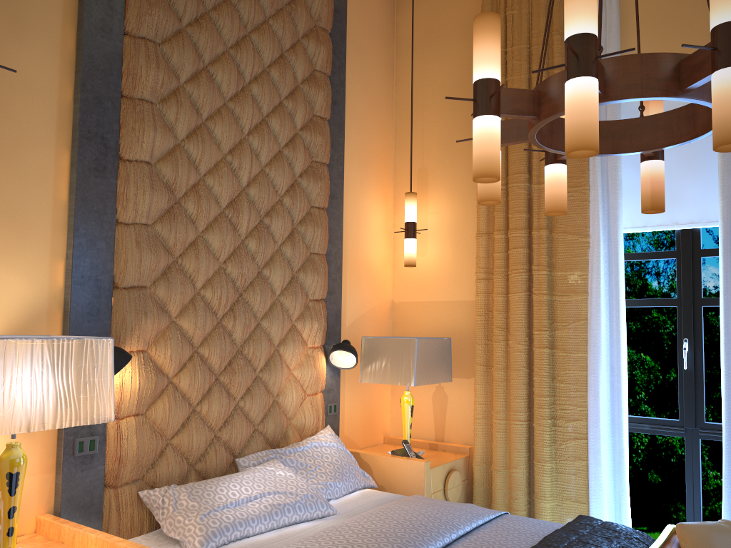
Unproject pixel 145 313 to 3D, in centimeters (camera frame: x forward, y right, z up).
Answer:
(290, -101, -12)

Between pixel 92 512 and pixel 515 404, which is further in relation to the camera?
pixel 515 404

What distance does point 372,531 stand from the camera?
106 inches

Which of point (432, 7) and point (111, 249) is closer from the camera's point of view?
point (111, 249)

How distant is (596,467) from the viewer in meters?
3.73

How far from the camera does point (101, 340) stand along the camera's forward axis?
2.20m

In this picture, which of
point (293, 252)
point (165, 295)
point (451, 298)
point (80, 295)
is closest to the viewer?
point (80, 295)

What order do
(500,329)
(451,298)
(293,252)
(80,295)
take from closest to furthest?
1. (80,295)
2. (293,252)
3. (500,329)
4. (451,298)

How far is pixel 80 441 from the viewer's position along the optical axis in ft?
8.77

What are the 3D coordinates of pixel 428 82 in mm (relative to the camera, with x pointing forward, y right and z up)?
(4769, 476, 1544)

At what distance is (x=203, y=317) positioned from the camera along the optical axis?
125 inches

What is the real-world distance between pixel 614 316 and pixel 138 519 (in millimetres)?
2834

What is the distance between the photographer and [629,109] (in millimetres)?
4131

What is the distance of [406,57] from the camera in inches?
193

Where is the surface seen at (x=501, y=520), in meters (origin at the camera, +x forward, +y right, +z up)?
(3.12, 0.67, -1.15)

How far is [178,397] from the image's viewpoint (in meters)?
3.06

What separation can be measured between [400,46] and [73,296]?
10.9 ft

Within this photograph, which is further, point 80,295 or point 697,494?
point 697,494

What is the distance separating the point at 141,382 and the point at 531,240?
2520 mm

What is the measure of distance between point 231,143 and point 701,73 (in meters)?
2.35

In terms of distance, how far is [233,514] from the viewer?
278 cm

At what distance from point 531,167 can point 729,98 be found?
254 cm

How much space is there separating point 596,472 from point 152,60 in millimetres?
3290
